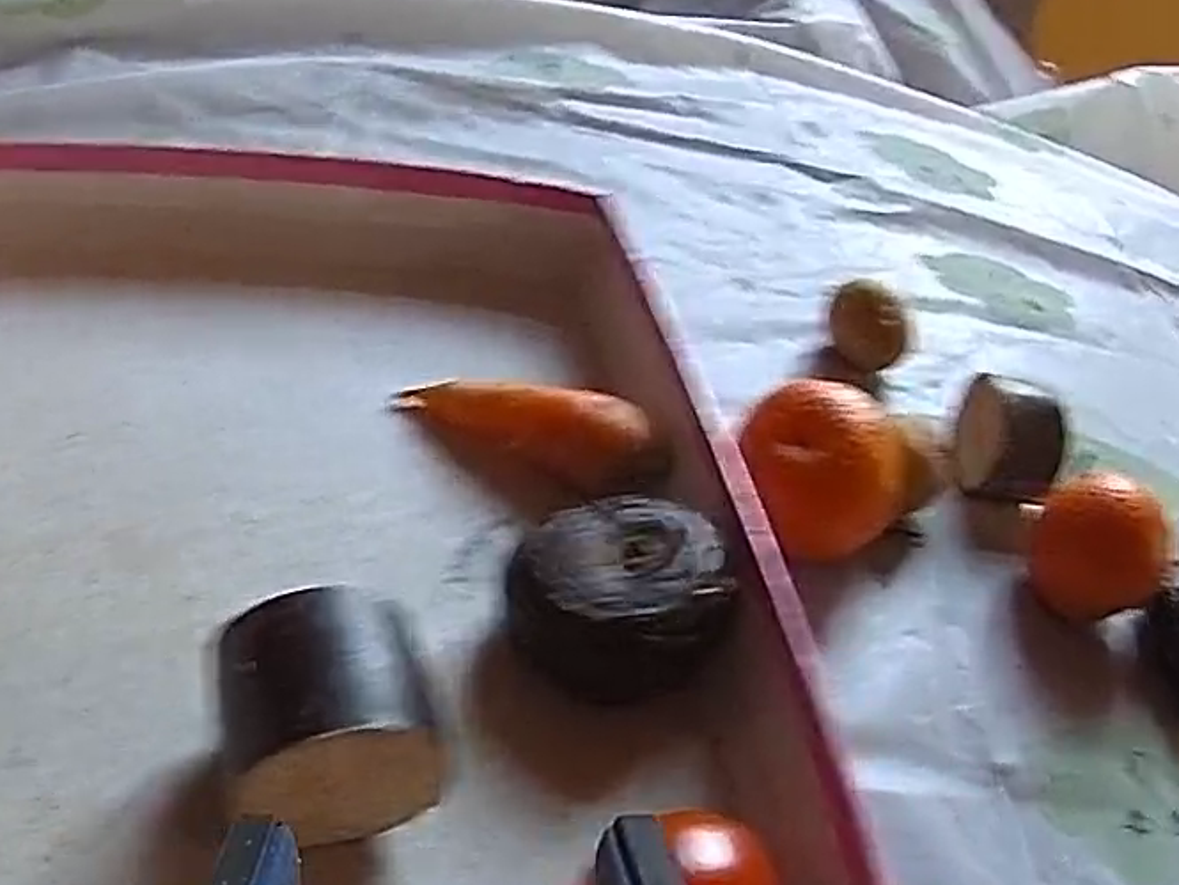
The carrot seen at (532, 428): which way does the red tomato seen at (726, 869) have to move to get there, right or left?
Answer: left
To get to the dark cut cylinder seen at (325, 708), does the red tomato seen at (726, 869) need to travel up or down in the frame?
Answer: up
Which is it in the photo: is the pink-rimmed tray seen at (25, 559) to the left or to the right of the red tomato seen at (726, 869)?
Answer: left
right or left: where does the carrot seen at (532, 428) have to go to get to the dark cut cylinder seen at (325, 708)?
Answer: left
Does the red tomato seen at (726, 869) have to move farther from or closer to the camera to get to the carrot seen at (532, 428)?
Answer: farther
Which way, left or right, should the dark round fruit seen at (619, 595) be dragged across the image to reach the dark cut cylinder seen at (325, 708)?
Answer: left
